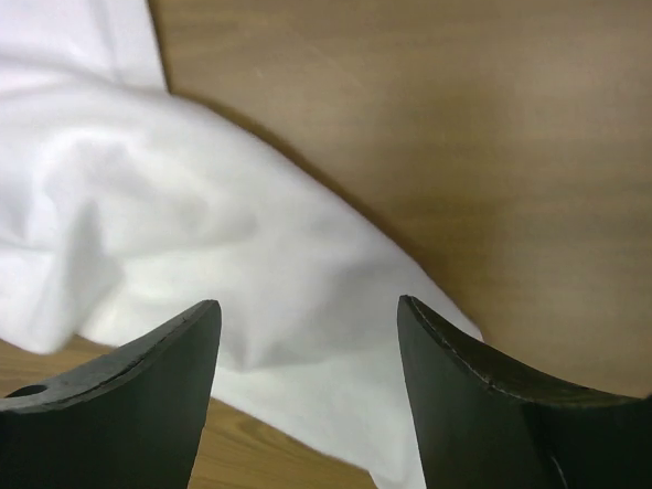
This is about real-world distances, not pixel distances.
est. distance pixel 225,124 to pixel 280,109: 2.5 cm
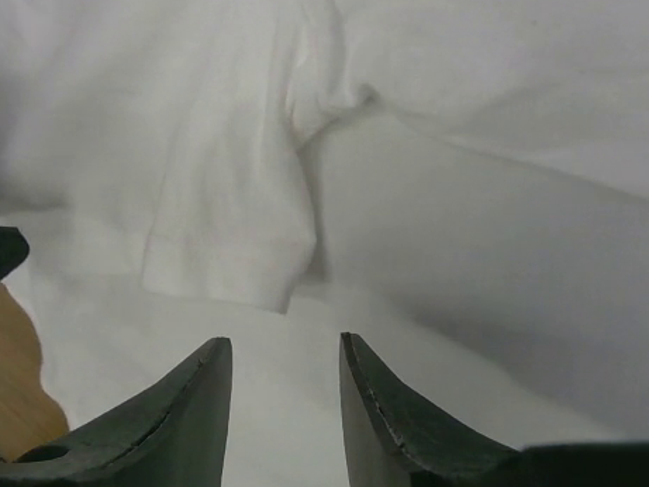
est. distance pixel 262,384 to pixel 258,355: 1.3 cm
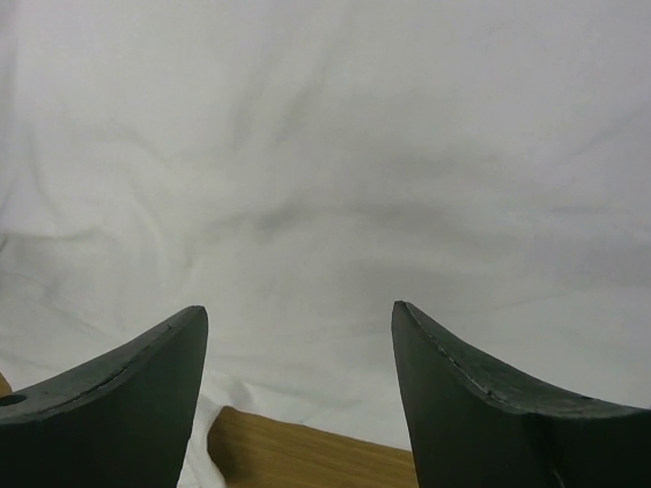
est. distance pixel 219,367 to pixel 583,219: 20.8 cm
